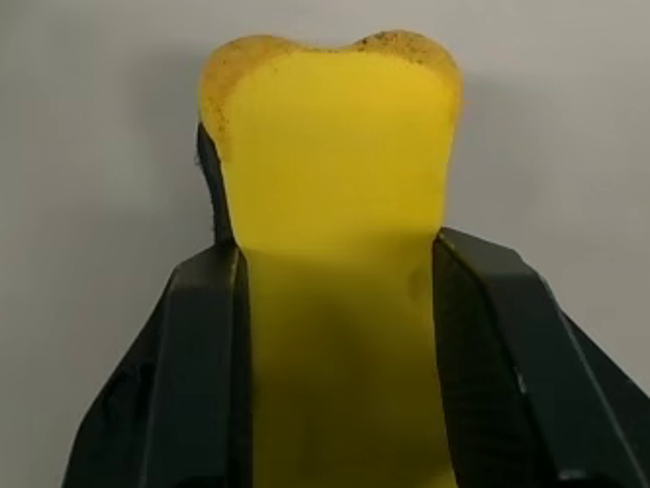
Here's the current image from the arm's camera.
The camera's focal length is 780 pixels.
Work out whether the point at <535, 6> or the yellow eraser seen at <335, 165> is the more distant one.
The point at <535, 6>
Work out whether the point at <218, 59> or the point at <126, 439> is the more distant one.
The point at <218, 59>
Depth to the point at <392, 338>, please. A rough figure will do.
10cm
